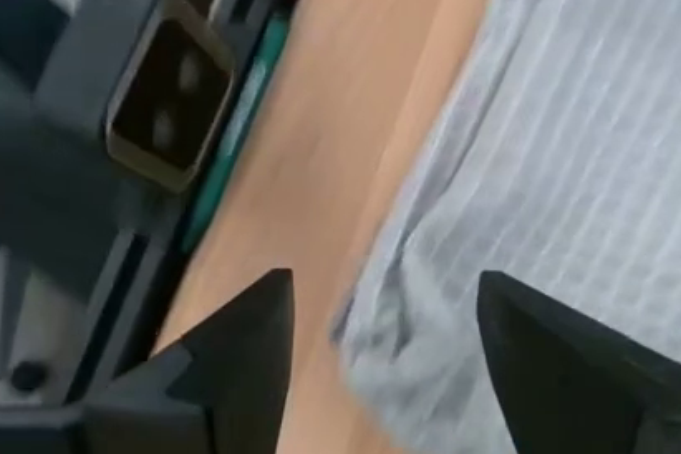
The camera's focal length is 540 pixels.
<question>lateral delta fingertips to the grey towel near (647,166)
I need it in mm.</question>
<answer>right: 79 mm</answer>
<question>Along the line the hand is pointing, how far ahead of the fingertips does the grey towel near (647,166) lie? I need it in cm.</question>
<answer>about 6.0 cm</answer>
